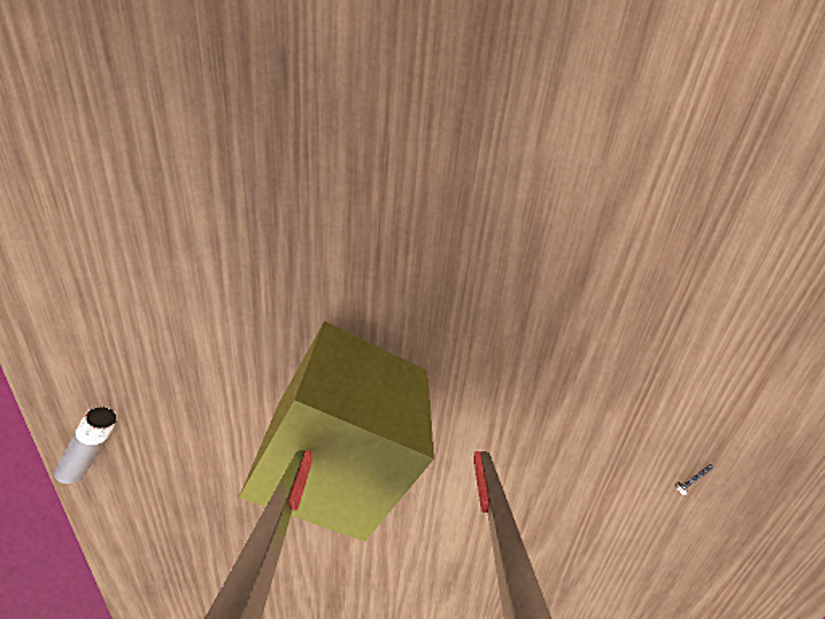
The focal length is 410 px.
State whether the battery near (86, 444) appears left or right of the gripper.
Left

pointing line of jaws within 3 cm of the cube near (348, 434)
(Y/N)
Y

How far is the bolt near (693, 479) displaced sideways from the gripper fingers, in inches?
Right by 6.8 in

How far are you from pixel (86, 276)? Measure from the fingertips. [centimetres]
15.7 cm

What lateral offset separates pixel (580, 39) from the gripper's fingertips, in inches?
Right by 2.6 in

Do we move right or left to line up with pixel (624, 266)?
Right

